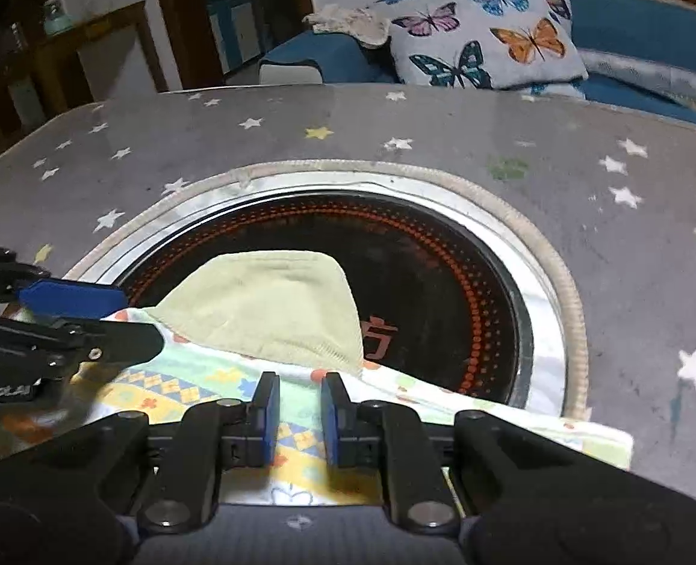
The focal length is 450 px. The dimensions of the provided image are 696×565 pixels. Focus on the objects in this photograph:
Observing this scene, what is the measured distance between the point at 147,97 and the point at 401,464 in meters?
0.63

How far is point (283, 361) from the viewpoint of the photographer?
17.4 centimetres

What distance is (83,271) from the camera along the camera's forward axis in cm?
25.9

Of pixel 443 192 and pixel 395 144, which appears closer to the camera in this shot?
pixel 443 192

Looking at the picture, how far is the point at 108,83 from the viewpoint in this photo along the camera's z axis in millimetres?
2307

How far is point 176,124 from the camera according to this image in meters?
0.44

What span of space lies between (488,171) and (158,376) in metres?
0.25

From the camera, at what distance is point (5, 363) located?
0.358 feet

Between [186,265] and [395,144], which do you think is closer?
[186,265]

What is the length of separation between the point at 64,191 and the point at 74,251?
129 mm

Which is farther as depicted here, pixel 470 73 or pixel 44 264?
pixel 470 73

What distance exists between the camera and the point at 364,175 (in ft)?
1.00

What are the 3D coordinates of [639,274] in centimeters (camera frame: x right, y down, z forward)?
(16.1, -0.4, 20.7)

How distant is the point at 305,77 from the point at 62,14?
2063 mm

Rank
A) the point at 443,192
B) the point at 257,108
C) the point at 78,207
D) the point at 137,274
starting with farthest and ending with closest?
the point at 257,108, the point at 78,207, the point at 443,192, the point at 137,274

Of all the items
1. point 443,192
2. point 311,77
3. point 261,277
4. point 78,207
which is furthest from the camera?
point 311,77

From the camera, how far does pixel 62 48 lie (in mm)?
1541

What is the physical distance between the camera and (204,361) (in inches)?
7.02

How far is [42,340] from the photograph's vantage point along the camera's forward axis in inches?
5.23

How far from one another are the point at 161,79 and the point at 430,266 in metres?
2.54

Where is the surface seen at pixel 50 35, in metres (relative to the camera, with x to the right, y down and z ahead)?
(-1.545, -1.330, 1.701)

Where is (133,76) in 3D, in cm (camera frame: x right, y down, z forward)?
(-125.3, -123.7, 222.8)

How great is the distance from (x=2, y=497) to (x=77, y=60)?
3.06 meters
